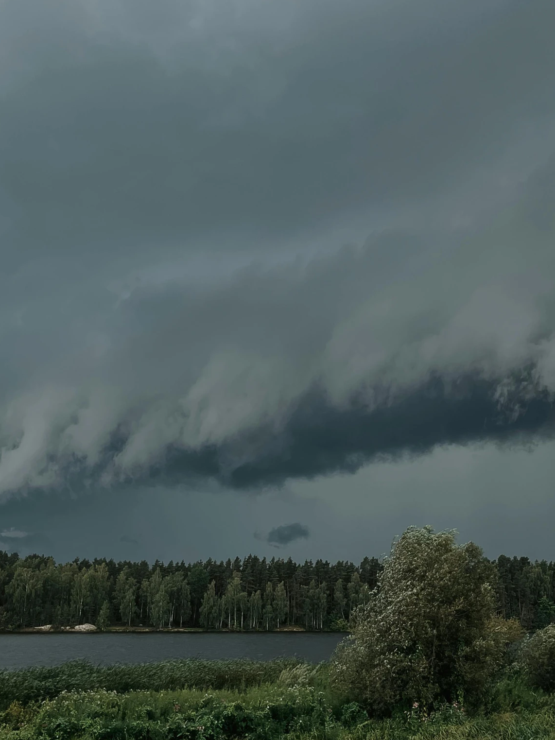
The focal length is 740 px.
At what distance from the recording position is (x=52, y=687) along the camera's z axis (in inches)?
1301

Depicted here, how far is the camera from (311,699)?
2905cm

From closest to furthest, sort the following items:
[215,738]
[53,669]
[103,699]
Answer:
1. [215,738]
2. [103,699]
3. [53,669]

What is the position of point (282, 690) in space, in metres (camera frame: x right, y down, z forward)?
(0.24, 14.13, 33.03)

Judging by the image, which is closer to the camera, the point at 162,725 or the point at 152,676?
the point at 162,725

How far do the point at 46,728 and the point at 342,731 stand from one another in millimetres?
9904

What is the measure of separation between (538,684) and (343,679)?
36.8ft

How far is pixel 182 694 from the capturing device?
110ft

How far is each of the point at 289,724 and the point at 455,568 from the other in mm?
10727

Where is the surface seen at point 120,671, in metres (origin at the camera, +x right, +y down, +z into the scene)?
(-8.30, 16.18, 40.58)

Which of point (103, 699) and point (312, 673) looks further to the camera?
point (312, 673)

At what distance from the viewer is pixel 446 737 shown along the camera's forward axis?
25.8 metres

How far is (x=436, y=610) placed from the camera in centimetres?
3162

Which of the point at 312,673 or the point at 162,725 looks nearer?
the point at 162,725

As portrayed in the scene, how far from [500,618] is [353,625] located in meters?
10.3

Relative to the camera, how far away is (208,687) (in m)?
39.5

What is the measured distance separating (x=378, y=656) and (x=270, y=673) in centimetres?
1327

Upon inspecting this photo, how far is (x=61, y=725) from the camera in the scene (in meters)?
23.8

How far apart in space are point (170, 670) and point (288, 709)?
15.9m

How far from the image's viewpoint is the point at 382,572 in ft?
119

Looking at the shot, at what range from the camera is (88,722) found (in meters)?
23.8

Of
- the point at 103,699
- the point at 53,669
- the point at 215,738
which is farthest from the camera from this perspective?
the point at 53,669

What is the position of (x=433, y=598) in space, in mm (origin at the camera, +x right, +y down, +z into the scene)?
(6742, 9954, 32163)
